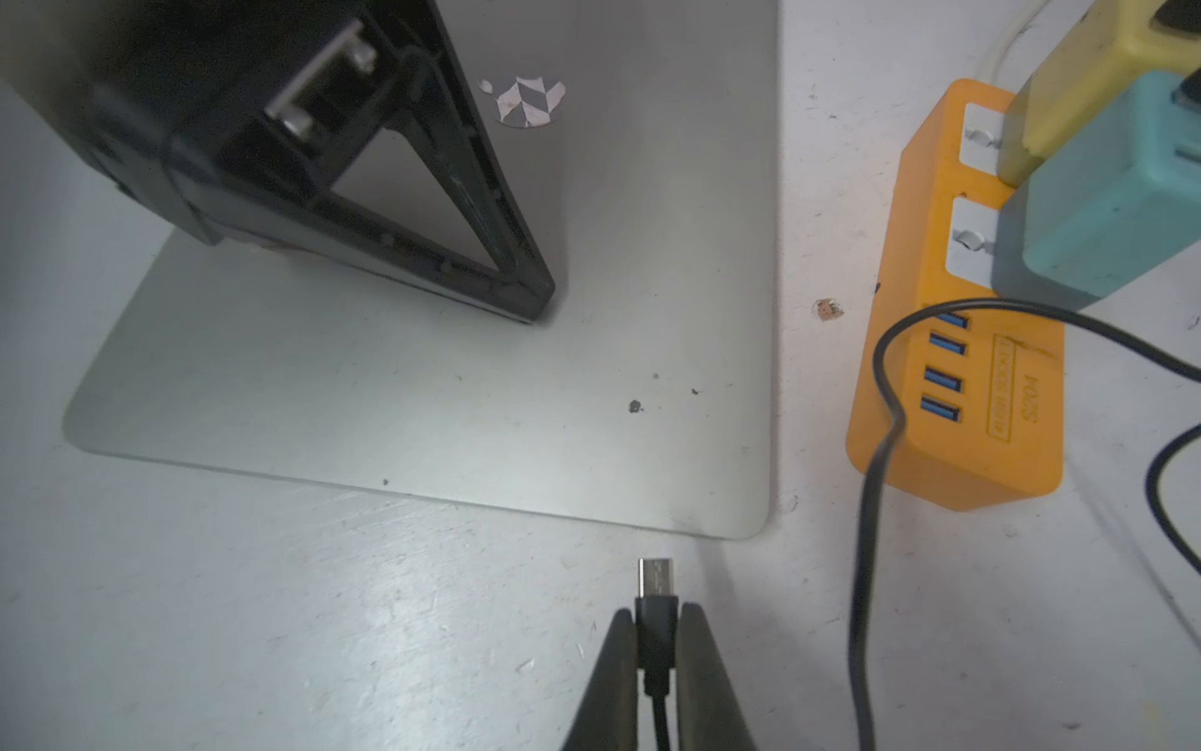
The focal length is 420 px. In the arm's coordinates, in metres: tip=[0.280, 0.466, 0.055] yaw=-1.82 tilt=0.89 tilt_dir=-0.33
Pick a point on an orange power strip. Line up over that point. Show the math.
Orange power strip: at (961, 417)
Where the gripper would land: (646, 631)
Offset right in the image ≈ 0.095 m
Offset up in the image ≈ 0.053 m
Image right, in the arm's axes = (cos(yaw), sin(yaw)) = (cos(-1.82), sin(-1.82)) = (-0.247, -0.969)
Image up, in the arm's axes = (-sin(yaw), cos(yaw)) = (0.969, -0.247)
Move = offset right × image right + offset up × image up = 0.095 × (-0.247, -0.969) + 0.053 × (0.969, -0.247) = (0.028, -0.105) m
Goal = tip + move = (0.280, 0.466) + (0.028, -0.105) = (0.308, 0.361) m
Length of the move = √(0.028² + (-0.105)²) = 0.109 m
Lined up before moving (within 0.02 m)? 0.109 ≥ 0.02, so no
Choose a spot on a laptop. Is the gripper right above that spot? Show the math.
Laptop: at (455, 389)
Where the gripper would land: (646, 631)
Offset right in the image ≈ -0.061 m
Offset up in the image ≈ 0.065 m
Image right, in the arm's axes = (cos(yaw), sin(yaw)) = (cos(-1.82), sin(-1.82)) = (-0.247, -0.969)
Image up, in the arm's axes = (-sin(yaw), cos(yaw)) = (0.969, -0.247)
Move = offset right × image right + offset up × image up = -0.061 × (-0.247, -0.969) + 0.065 × (0.969, -0.247) = (0.078, 0.043) m
Goal = tip + move = (0.280, 0.466) + (0.078, 0.043) = (0.358, 0.509) m
Length of the move = √(0.078² + 0.043²) = 0.089 m
Lined up (within 0.02 m)? 0.089 ≥ 0.02, so no
